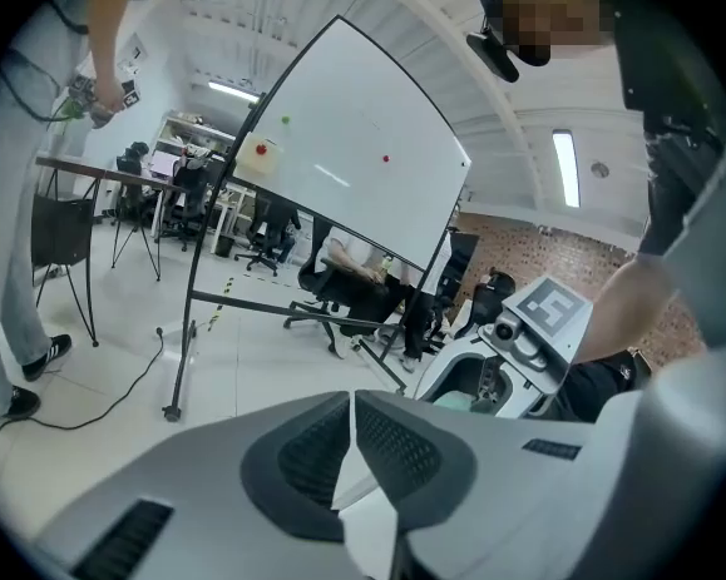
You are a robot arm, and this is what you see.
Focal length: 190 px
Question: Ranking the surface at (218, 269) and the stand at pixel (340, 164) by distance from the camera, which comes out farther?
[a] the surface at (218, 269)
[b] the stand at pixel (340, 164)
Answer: a

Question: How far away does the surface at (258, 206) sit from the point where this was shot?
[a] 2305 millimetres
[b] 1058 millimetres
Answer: a

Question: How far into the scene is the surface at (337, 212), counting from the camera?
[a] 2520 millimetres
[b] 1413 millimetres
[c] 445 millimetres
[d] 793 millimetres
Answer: d

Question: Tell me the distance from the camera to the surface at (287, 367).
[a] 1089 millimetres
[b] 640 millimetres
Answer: a

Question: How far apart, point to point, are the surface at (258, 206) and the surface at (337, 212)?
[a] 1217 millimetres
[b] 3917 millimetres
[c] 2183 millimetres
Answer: c

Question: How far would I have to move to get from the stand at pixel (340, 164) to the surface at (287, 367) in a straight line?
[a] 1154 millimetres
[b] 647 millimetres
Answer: a

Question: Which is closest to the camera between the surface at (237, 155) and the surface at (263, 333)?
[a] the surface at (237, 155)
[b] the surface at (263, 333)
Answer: a

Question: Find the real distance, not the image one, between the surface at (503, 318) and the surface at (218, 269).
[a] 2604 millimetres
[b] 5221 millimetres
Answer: a

